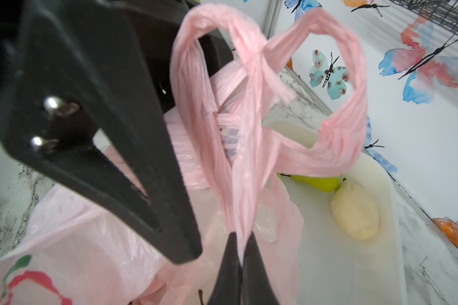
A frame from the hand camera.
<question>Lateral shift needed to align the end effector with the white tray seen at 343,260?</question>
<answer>17.4 centimeters right</answer>
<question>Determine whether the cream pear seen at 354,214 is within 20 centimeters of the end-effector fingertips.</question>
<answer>no</answer>
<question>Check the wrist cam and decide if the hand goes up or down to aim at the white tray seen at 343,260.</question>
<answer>down</answer>
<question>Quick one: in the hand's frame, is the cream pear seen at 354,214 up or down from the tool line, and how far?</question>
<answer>13.8 centimeters down</answer>
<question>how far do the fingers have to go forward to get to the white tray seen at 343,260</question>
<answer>12.8 centimeters</answer>
